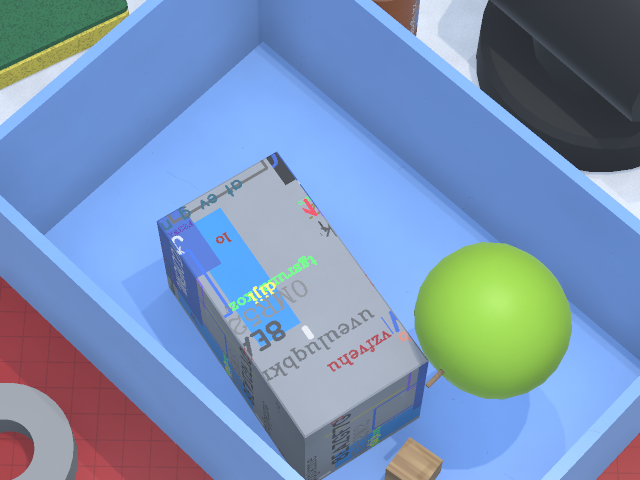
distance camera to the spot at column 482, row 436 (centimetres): 91
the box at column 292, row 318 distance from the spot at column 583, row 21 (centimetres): 20
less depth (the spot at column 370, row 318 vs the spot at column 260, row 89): spot at column 370, row 318
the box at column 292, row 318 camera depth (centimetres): 84
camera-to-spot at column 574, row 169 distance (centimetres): 84
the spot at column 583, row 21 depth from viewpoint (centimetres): 88
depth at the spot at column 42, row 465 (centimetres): 88
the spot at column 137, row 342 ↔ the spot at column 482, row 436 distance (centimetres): 20
